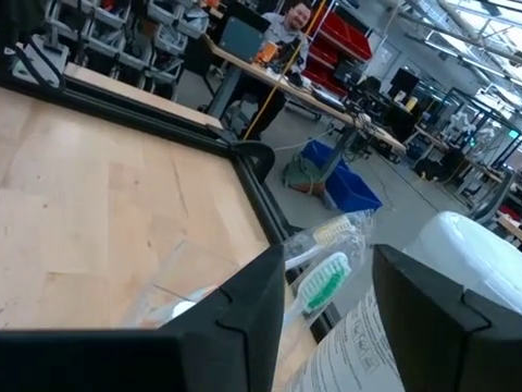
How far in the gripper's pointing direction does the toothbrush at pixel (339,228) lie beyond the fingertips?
0.135 metres.
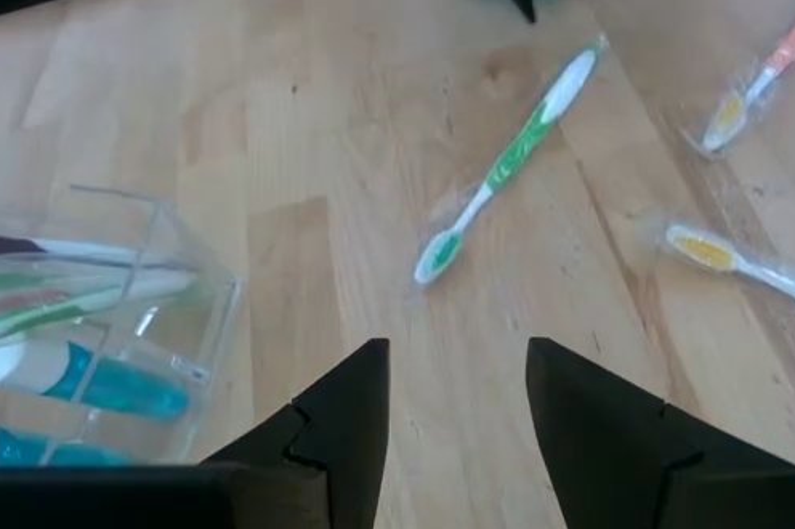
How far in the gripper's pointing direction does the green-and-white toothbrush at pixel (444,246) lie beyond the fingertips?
0.147 metres.
